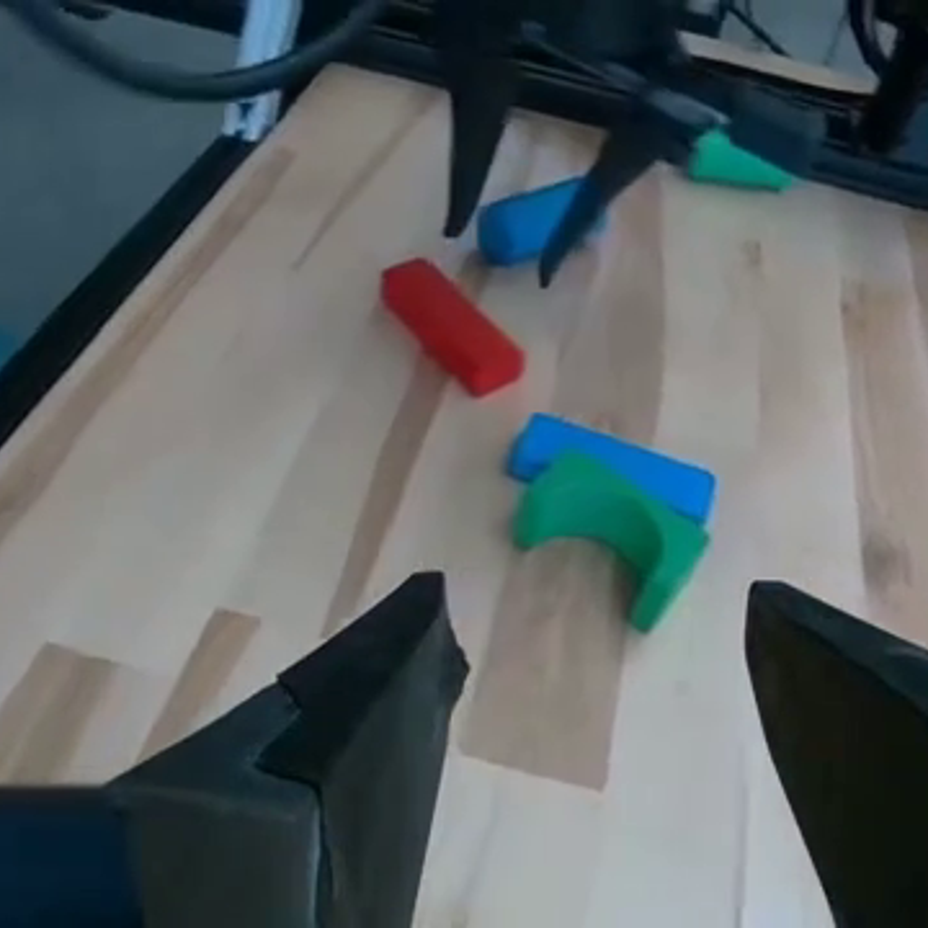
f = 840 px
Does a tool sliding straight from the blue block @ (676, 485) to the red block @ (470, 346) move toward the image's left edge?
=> Yes.
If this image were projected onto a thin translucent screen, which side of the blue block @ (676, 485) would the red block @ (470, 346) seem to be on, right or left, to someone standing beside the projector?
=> Left.
